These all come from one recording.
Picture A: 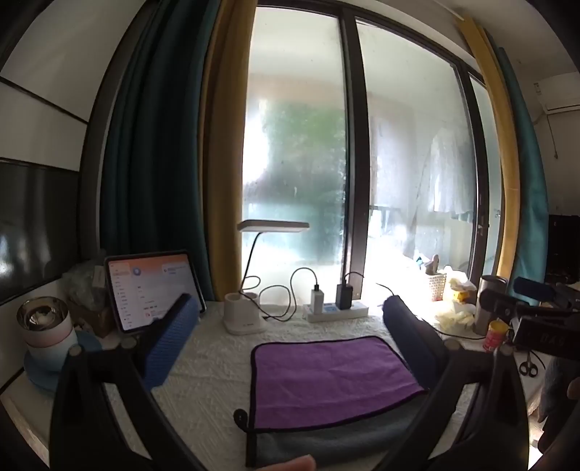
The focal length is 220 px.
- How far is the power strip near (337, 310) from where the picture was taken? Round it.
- Measured from the camera, the power strip near (337, 310) is 23 inches away.
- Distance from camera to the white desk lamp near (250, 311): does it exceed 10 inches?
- yes
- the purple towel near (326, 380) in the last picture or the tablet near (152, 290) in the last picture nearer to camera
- Comparing the purple towel near (326, 380) in the last picture and the tablet near (152, 290) in the last picture, the smaller distance from the camera belongs to the purple towel.
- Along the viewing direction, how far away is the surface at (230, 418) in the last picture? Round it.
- The surface at (230, 418) in the last picture lies at roughly 9 inches from the camera.
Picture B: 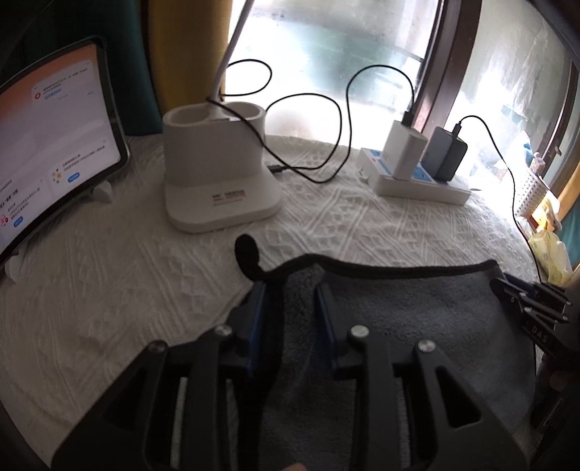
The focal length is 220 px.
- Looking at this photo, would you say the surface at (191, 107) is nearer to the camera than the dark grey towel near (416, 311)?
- no
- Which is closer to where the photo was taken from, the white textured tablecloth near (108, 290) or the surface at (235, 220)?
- From the camera's viewpoint, the closer of the white textured tablecloth near (108, 290) and the surface at (235, 220) is the white textured tablecloth near (108, 290).
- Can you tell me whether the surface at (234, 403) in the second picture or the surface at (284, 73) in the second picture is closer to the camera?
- Between the surface at (234, 403) in the second picture and the surface at (284, 73) in the second picture, the one more in the foreground is the surface at (234, 403) in the second picture.
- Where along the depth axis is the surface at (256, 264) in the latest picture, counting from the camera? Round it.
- The surface at (256, 264) in the latest picture sits 6 inches from the camera.
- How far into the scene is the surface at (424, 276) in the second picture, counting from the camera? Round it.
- The surface at (424, 276) in the second picture lies at roughly 6 inches from the camera.
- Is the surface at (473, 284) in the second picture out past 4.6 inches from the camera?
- yes
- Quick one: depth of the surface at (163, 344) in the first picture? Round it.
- Measured from the camera, the surface at (163, 344) in the first picture is 3 inches away.
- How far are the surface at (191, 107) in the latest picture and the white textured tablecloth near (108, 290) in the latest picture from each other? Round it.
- A straight line from the surface at (191, 107) in the latest picture to the white textured tablecloth near (108, 290) in the latest picture would be 6 inches long.
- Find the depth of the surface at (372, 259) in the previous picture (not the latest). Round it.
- The distance between the lens and the surface at (372, 259) in the previous picture (not the latest) is 32 inches.
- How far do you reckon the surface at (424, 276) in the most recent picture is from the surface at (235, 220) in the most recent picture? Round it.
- Straight-line distance, the surface at (424, 276) in the most recent picture to the surface at (235, 220) in the most recent picture: 6 inches.
